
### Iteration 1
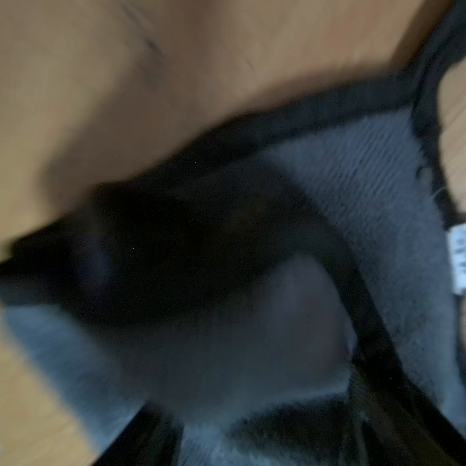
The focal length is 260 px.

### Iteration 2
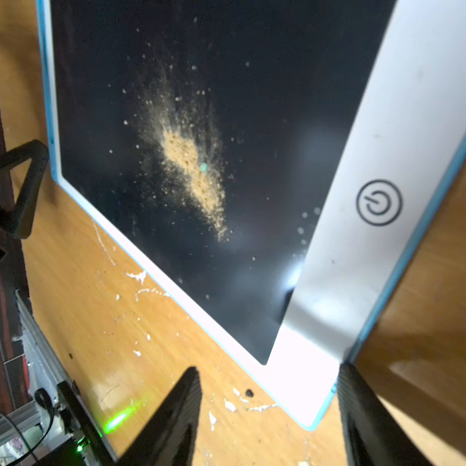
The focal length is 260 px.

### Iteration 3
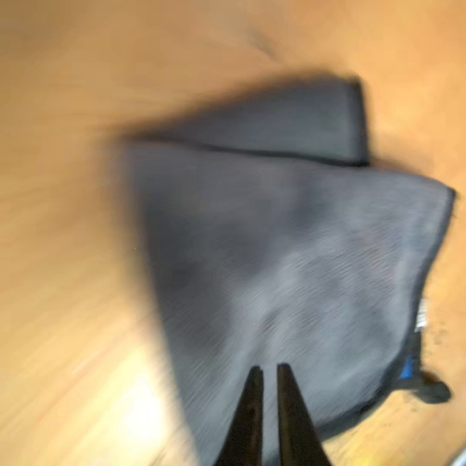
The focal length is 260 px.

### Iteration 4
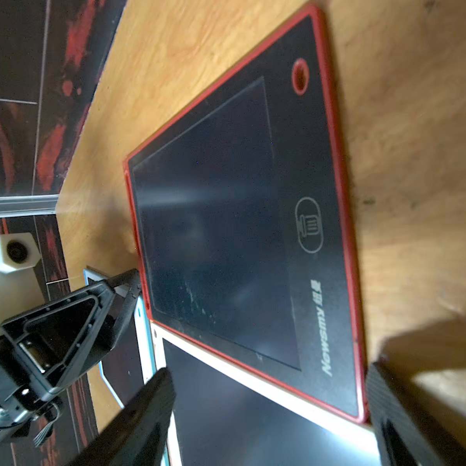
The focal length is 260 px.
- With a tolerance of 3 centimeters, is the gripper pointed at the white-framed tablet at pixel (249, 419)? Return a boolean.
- False
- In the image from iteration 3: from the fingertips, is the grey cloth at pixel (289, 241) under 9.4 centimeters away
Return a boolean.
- True
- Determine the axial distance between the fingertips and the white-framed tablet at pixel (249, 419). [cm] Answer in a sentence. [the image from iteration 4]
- The gripper's remaining advance to be level with the white-framed tablet at pixel (249, 419) is 3 centimeters.
